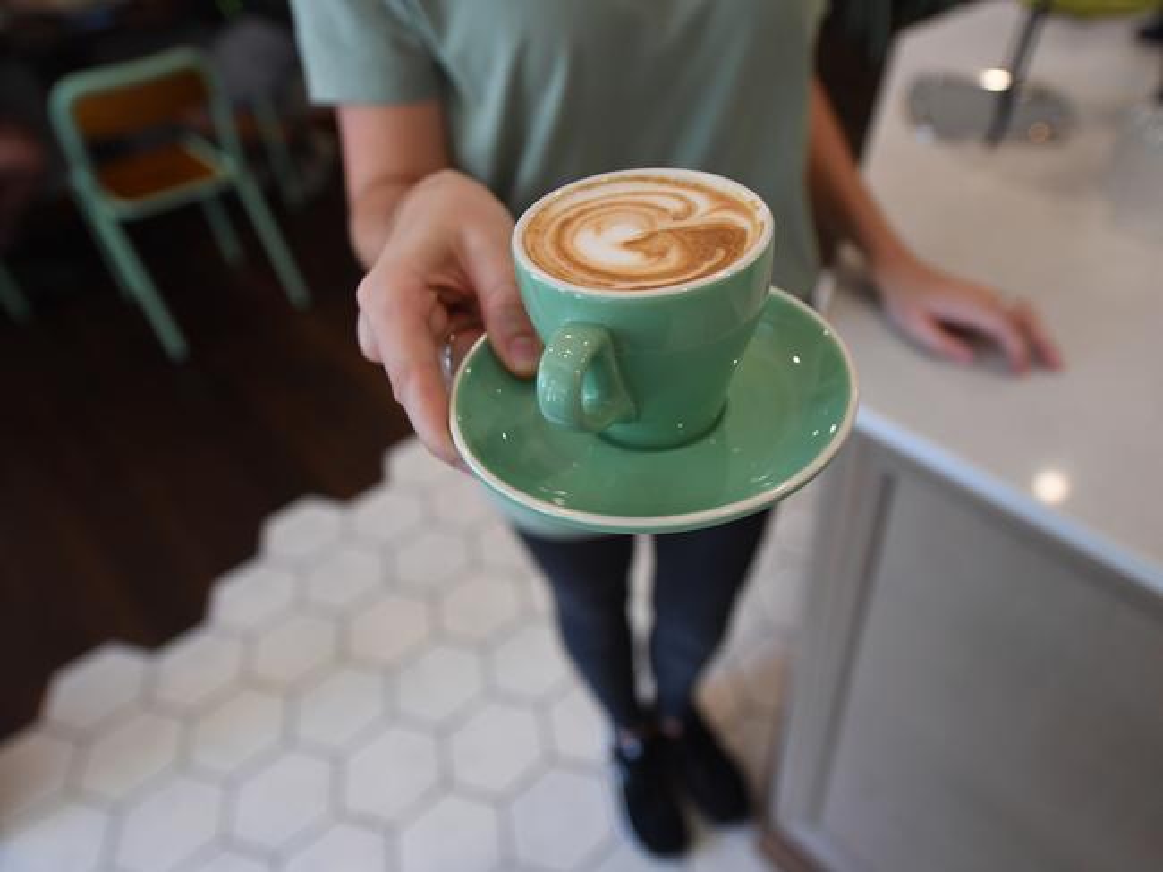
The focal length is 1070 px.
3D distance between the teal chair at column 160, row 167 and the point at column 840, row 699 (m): 1.728
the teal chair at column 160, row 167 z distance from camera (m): 2.097
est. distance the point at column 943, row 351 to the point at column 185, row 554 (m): 1.322
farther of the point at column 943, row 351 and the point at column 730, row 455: point at column 943, row 351
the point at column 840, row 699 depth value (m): 0.971
